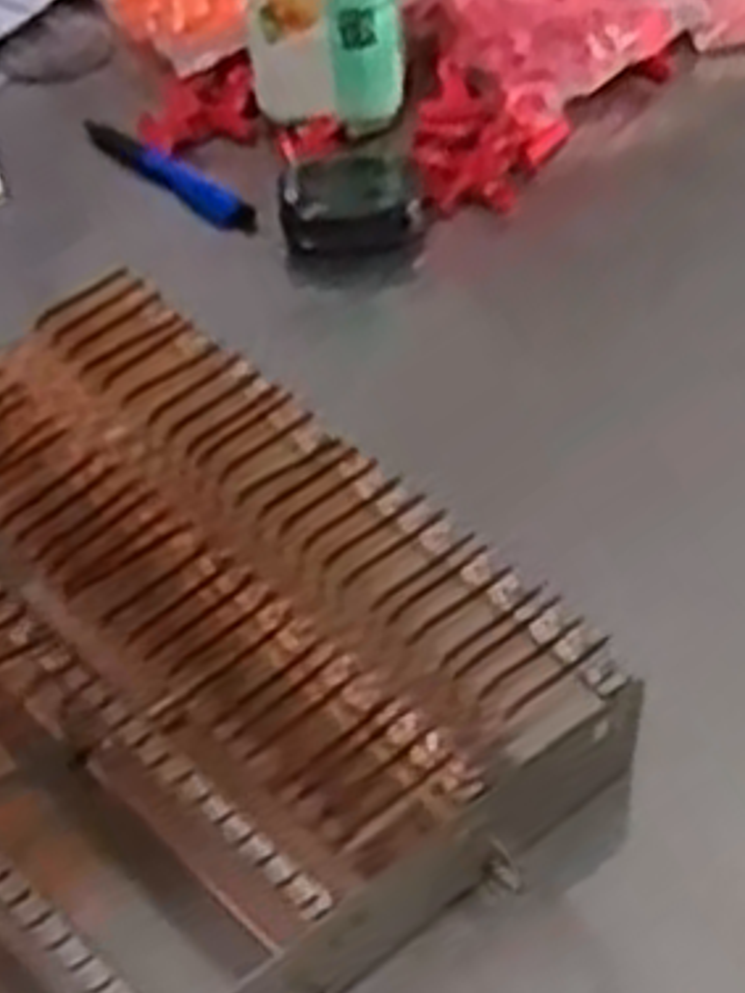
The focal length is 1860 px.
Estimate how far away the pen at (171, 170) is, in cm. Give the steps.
Opposite edges: (84, 124), (256, 228)
True size across the line of sight ≈ 10.7 cm
Size in the image = √((256 − 84)² + (228 − 124)²) = 201 px
Distance from the camera = focal length × true size / size in the image = 1860 × 10.7 / 201 = 99.0 cm
